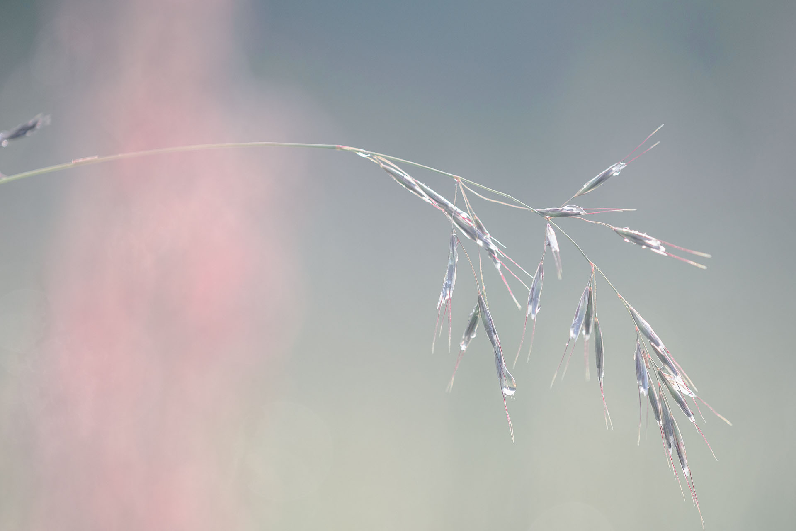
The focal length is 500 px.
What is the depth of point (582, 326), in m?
0.05
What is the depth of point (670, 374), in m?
0.05
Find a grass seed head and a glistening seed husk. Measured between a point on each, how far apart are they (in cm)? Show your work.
Grass seed head: pixel (466, 341), depth ≈ 5.3 cm
Glistening seed husk: pixel (497, 349), depth ≈ 5.1 cm
Difference across the image ≈ 0.3 cm
Depth difference = 5.3 - 5.1 = 0.2 cm
Distance = √(difference across the image² + depth difference²) = √(0.3² + 0.2²) = 0.4 cm
